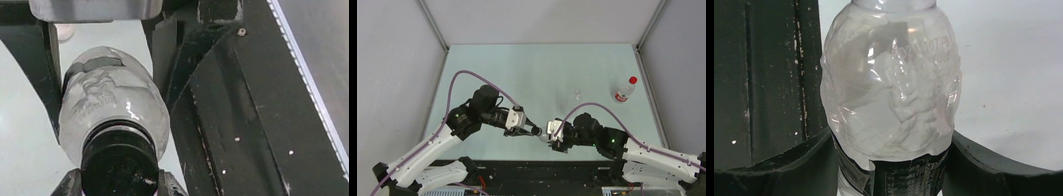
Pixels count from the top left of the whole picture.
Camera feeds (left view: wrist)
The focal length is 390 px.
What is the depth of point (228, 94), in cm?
42.7
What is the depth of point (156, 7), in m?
0.124
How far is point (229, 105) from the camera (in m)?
0.423
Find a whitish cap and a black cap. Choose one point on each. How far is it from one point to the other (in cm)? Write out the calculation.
Whitish cap: at (66, 32), depth ≈ 48.9 cm
Black cap: at (119, 177), depth ≈ 14.9 cm
Difference across the image ≈ 16.3 cm
Depth difference = 48.9 − 14.9 = 34.0 cm
Straight-line distance = √(difference across the image² + depth difference²) = √(16.3² + 34.0²) = 37.7 cm
